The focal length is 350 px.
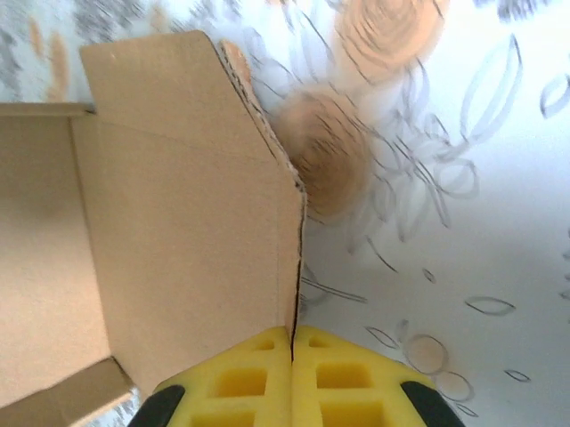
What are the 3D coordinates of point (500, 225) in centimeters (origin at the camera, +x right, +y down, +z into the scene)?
(4.7, 0.3, 7.6)

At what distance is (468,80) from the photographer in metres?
0.07

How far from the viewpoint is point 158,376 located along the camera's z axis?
22.2cm

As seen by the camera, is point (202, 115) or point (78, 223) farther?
point (78, 223)

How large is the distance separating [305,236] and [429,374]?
0.05m

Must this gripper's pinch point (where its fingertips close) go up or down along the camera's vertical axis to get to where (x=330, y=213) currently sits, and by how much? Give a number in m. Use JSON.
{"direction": "up", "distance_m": 0.035}

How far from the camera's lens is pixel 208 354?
6.72 inches

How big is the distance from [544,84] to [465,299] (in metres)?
0.05

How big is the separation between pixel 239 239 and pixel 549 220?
0.10m

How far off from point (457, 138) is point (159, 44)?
11.2 centimetres

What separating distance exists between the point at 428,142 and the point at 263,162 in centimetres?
5.2

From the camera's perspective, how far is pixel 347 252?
0.10 m

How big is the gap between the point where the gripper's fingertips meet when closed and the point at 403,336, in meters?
0.03

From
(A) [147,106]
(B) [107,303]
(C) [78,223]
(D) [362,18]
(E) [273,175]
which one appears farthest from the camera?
(B) [107,303]

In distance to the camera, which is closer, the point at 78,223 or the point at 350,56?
the point at 350,56

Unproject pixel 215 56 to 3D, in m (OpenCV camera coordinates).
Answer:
(-0.024, -0.052, 0.114)

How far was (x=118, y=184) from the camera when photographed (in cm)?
18.5

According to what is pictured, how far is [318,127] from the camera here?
10.2cm

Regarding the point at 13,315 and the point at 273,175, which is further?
the point at 13,315

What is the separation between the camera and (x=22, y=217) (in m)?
0.19

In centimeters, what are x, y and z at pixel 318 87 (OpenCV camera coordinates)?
(0.9, -3.6, 9.9)

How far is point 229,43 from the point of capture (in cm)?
11.6

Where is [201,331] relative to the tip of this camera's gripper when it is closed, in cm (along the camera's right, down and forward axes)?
(-4.3, 2.2, 7.5)

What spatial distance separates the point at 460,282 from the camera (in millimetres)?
85

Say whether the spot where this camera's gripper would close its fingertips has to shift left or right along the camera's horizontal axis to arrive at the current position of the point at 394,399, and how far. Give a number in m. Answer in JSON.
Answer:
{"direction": "right", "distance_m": 0.017}

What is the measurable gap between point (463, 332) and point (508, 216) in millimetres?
32

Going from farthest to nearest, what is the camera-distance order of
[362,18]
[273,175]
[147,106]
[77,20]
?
[77,20]
[147,106]
[273,175]
[362,18]
